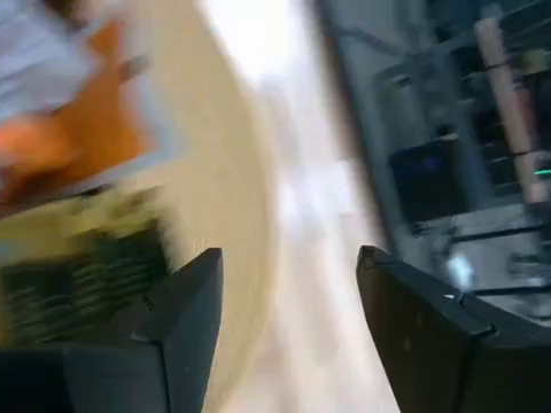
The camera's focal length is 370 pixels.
[request] The spot at (550,286) closer than the spot at (305,165)? Return a boolean.
[reply] False
[request] How far away does the spot at (411,176) sit from the point where this was shot? Measure in m. Roughly is fine.
[reply] Around 2.7 meters.
[request] How far into the scene is the spot at (434,133), counting from the camera? Measure in m. Roughly is fine.
[reply] Around 3.1 meters.
[request] So is the spot at (447,119) further from the camera than 6 meters, would you say? Return a boolean.
[reply] False
[request] Which object, the spot at (201,280) or the spot at (94,130), has more distance to the camera?
[reply] The spot at (94,130).
[request] Estimate how far the spot at (550,286) lies from the spot at (434,133) in the physical scene. Measure in m. Roughly is fine.
[reply] Around 1.5 meters.
